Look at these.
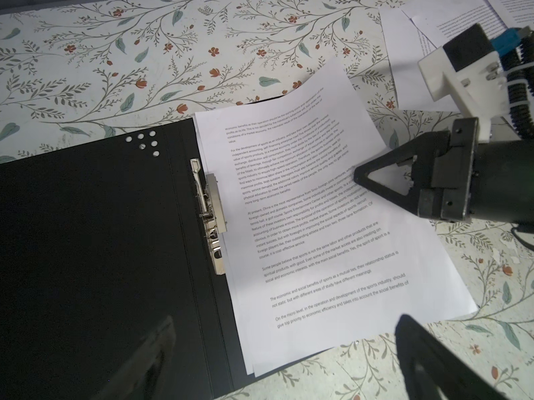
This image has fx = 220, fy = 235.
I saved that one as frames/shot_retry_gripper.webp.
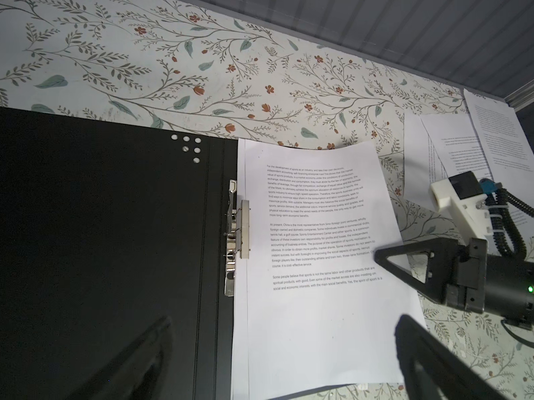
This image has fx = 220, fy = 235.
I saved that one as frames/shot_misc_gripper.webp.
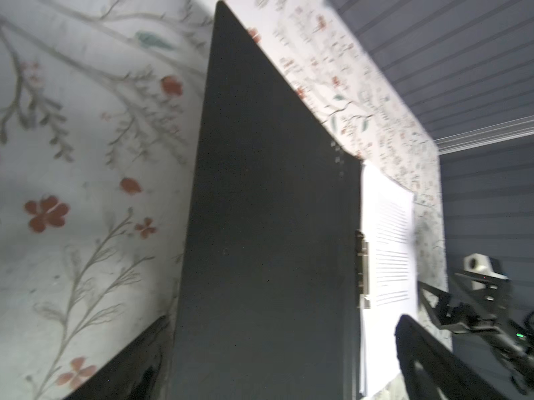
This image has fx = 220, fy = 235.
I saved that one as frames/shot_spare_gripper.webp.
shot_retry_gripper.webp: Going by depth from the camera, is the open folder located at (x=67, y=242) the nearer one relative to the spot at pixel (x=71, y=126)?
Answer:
Yes.
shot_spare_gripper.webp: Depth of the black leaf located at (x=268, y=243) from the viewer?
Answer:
About 18.1 cm from the camera.
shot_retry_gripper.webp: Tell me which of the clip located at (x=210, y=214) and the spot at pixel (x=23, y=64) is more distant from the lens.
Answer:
The spot at pixel (x=23, y=64), by depth.
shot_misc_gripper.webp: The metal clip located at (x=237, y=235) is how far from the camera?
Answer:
It's 28.6 cm away.
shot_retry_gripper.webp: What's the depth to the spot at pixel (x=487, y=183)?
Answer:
Looks like 14.7 cm.
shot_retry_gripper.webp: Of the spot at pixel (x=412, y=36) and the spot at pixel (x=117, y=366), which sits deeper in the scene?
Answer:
That would be the spot at pixel (x=412, y=36).
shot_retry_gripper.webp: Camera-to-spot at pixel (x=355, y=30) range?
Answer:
Looks like 37.4 cm.
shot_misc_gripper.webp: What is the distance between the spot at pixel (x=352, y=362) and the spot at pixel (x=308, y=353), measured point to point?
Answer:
The distance is about 6.1 cm.
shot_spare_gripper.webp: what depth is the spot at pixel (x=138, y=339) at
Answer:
8.1 cm, roughly.
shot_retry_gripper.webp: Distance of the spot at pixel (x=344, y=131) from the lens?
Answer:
Roughly 30.8 cm from the viewpoint.
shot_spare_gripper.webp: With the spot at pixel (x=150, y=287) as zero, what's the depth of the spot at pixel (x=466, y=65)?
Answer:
29.7 cm farther.
